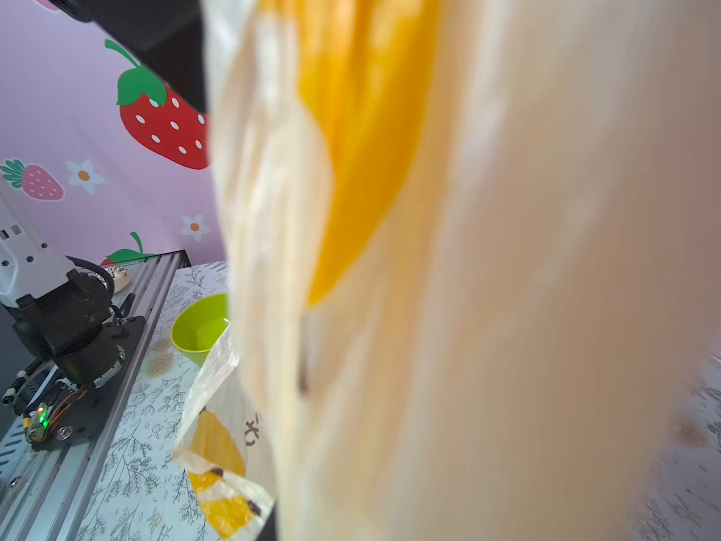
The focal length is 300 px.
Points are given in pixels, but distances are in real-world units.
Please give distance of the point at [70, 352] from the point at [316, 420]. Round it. About 16 in
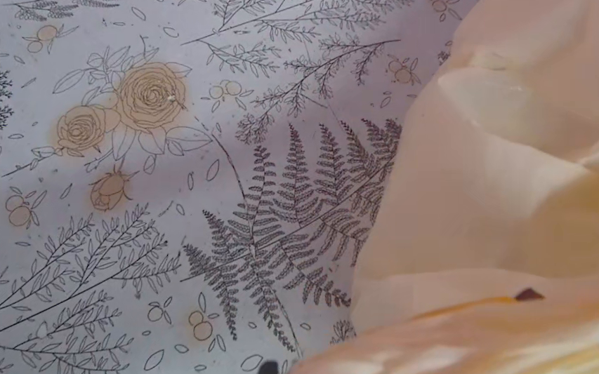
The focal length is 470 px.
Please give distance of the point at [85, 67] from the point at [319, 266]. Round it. About 7 in
